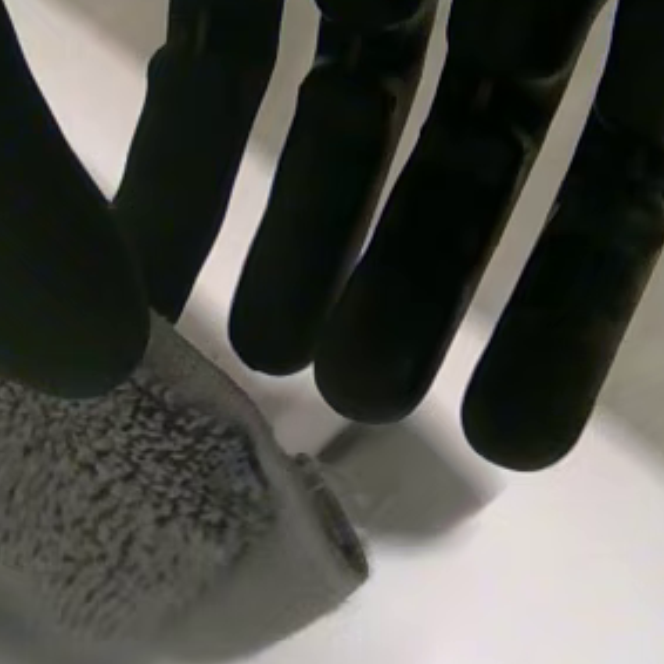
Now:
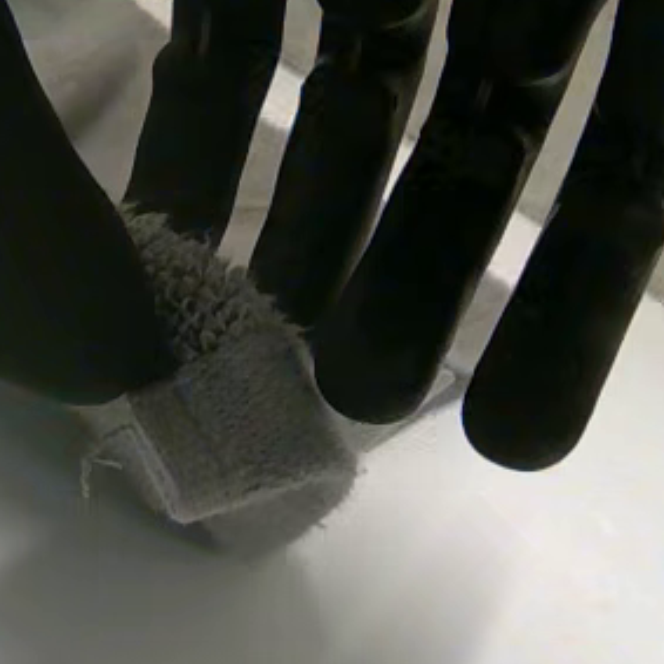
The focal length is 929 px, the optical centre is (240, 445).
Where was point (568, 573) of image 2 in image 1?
[396, 604]
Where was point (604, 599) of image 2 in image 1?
[420, 626]
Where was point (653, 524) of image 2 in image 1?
[477, 570]
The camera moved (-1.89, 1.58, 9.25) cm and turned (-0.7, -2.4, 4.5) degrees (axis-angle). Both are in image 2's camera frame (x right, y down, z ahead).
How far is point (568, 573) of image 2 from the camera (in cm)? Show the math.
Same point in image 1: (396, 604)
Lens distortion: small
Without the rotation = (396, 604) rotated by (0.7, 2.4, -4.5) degrees = (448, 579)
Disparity in x = 448 - 568 = -120 px
Pixels from centre = 448 - 240 = 208 px
Depth = (focal length × move right - pixels from centre × move ahead) / disparity = (929 × (-1.89) - 208 × 9.25) / (-120) = (-1755.81 - 1924) / (-120) = -3679.81 / (-120) = 30.7 cm
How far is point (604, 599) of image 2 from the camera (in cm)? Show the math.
Same point in image 1: (420, 626)
Lens distortion: small
Without the rotation = (420, 626) rotated by (0.7, 2.4, -4.5) degrees = (474, 600)
Disparity in x = 474 - 604 = -130 px
Pixels from centre = 474 - 240 = 234 px
Depth = (focal length × move right - pixels from centre × move ahead) / disparity = (929 × (-1.89) - 234 × 9.25) / (-130) = (-1755.81 - 2164.5) / (-130) = -3920.31 / (-130) = 30.2 cm
